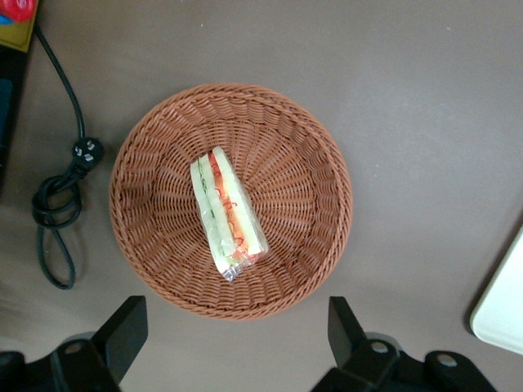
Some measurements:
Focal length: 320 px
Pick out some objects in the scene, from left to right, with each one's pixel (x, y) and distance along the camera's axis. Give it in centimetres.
black power cord: [87, 152]; 39.6 cm
wrapped sandwich: [236, 239]; 32.0 cm
brown wicker basket: [295, 175]; 40.9 cm
white plastic object: [497, 319]; 46.5 cm

